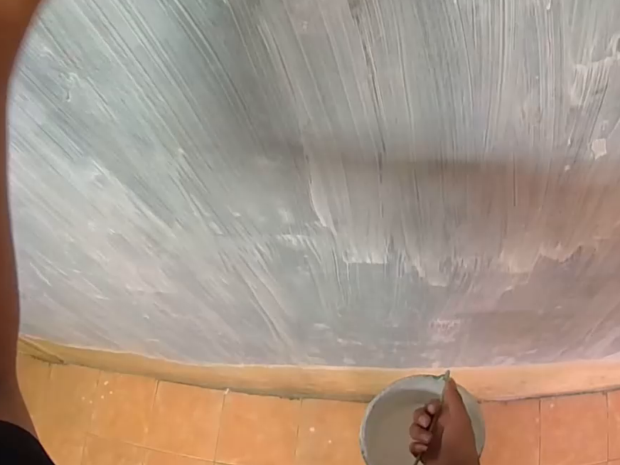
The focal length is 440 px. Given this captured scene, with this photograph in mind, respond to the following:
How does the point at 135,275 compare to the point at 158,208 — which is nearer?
the point at 158,208

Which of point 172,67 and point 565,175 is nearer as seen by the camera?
point 172,67

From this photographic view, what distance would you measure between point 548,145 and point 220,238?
1.385ft

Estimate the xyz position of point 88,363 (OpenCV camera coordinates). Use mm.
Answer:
(-928, 565, 1631)

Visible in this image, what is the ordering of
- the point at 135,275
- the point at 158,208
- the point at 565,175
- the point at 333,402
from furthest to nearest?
the point at 333,402
the point at 135,275
the point at 158,208
the point at 565,175

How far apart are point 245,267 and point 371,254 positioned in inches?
7.78

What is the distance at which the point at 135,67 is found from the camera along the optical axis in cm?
33.9

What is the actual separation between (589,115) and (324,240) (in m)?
0.357

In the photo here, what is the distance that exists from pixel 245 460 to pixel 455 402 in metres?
1.242

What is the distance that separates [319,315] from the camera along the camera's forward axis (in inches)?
32.19

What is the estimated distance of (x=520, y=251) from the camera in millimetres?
555

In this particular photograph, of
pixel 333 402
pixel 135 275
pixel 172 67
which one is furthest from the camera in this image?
pixel 333 402

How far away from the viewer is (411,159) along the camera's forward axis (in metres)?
0.420

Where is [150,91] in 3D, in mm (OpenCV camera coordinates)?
(-142, -129, 364)

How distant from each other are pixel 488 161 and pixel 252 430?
1.422 meters

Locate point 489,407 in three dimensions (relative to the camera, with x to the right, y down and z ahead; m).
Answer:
(0.687, 0.646, 1.453)

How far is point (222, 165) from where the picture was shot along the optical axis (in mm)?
456

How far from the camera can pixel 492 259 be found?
58.1 centimetres

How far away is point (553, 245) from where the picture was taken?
536mm

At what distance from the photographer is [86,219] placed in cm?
57.0

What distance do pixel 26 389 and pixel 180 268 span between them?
1634 millimetres

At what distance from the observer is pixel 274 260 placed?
63.2 centimetres
